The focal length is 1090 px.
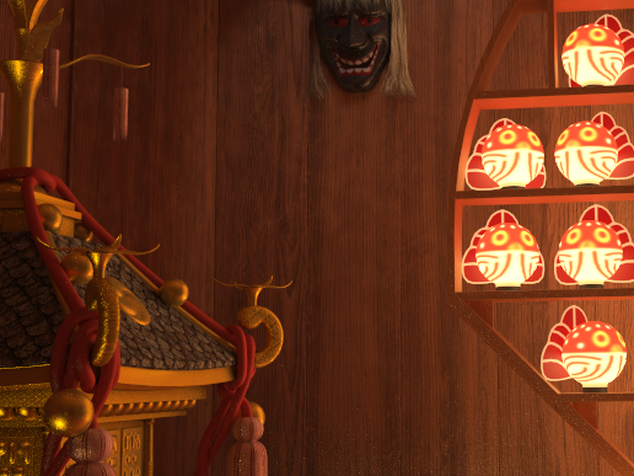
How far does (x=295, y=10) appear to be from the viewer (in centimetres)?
319

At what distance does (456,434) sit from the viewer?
9.54ft

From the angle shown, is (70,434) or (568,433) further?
(568,433)

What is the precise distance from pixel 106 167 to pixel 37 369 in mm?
1288

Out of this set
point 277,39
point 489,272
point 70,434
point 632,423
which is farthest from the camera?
point 277,39

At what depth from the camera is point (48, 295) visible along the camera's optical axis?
4.64 feet

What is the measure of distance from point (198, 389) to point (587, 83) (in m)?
1.14

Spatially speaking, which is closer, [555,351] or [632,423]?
[555,351]

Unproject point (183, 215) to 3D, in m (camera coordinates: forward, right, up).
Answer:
(2.97, -0.34, 0.06)

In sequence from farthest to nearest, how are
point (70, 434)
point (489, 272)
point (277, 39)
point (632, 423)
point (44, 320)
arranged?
point (277, 39)
point (632, 423)
point (489, 272)
point (44, 320)
point (70, 434)

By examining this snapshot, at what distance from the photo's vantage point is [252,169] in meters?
3.17

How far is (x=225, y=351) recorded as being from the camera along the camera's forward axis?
1.73 meters

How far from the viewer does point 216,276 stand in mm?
3156

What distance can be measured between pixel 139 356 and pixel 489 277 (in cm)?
109

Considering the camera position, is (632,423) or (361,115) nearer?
(632,423)

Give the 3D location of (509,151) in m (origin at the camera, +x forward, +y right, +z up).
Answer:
(2.32, 0.41, 0.19)

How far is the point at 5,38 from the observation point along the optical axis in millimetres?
2203

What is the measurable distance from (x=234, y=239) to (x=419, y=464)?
2.69 feet

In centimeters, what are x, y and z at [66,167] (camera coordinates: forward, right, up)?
(240, -51, 15)

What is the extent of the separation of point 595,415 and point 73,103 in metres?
1.28

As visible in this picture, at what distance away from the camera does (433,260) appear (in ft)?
9.79

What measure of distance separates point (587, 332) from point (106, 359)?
1256mm

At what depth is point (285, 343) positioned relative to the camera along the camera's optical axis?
3.07 meters
